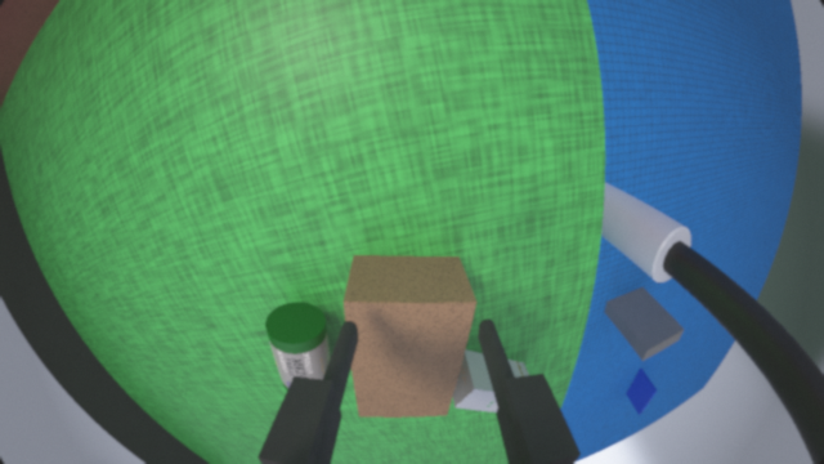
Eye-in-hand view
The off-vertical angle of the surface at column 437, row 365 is 90°.
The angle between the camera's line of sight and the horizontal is 65°.
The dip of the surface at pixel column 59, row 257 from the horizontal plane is 0°.
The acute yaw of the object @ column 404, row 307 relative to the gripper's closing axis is 86°.
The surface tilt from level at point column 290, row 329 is 90°.
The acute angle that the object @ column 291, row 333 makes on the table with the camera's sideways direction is 84°.
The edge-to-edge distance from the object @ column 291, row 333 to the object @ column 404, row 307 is 3.0 cm.
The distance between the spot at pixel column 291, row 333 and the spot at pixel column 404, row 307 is 12.6 cm.
